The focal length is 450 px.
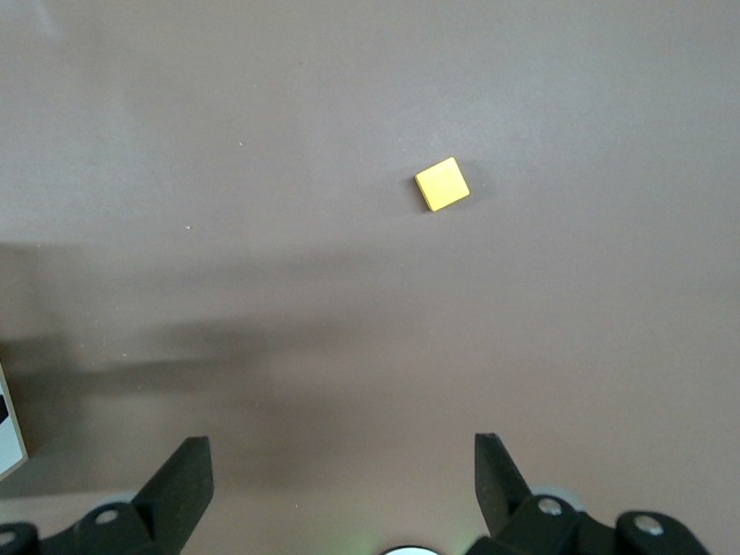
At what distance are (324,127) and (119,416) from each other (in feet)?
1.72

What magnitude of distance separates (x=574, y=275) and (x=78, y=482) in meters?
0.81

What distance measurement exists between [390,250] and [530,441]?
346 millimetres

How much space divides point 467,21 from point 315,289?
1.290 feet

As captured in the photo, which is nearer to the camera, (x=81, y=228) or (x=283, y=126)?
(x=283, y=126)

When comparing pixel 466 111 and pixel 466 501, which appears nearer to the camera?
pixel 466 111

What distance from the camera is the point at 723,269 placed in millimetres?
589

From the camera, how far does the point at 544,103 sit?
56.2 cm

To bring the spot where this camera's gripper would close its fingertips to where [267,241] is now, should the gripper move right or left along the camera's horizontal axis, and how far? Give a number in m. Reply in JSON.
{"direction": "left", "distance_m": 0.133}

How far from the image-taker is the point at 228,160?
593 millimetres

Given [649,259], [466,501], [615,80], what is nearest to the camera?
[615,80]

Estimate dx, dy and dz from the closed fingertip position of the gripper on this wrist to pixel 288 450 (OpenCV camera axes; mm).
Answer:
(-116, 197, 506)

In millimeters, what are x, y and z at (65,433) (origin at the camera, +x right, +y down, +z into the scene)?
(-472, 236, 680)

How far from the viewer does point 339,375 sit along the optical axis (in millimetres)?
643

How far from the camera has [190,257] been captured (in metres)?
0.62

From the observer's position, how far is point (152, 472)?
68.7cm

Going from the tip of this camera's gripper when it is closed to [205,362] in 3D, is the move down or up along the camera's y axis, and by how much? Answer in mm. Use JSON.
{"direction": "down", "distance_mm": 61}

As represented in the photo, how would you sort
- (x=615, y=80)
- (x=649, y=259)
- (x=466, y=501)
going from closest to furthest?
(x=615, y=80) < (x=649, y=259) < (x=466, y=501)

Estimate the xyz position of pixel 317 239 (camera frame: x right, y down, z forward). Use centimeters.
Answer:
(-7.5, -5.3, 60.8)

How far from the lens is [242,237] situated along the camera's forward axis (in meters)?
0.61

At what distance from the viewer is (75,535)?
0.335 ft

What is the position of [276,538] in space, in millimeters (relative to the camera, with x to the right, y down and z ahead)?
(-151, 408, 700)

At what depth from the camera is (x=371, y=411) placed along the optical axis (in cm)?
65.1

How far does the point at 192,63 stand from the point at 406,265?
382 millimetres

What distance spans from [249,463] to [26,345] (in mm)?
373

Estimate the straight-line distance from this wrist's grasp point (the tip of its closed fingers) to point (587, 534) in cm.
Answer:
8.7
